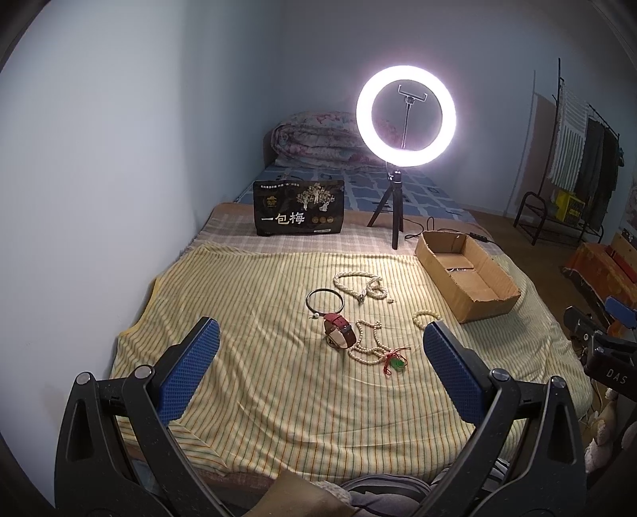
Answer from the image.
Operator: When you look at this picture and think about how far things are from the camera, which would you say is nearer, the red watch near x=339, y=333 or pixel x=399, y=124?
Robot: the red watch near x=339, y=333
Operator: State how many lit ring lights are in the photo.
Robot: One ring light
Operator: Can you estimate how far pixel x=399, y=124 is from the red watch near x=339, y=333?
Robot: 1738mm
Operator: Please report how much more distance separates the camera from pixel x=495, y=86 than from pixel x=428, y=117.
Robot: 773mm
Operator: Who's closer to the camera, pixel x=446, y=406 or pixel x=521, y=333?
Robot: pixel x=446, y=406
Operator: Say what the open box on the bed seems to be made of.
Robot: The open box seems to be made of brown cardboard.
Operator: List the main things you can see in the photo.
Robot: In view are a bed with a striped sheet, a lit ring light on a tripod, a black package, an open box, a watch, beaded strings, a folded quilt, a clothes rack and two gripper fingers with blue pads.
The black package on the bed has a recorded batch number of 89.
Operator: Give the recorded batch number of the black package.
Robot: The recorded batch number of the black package is 89.
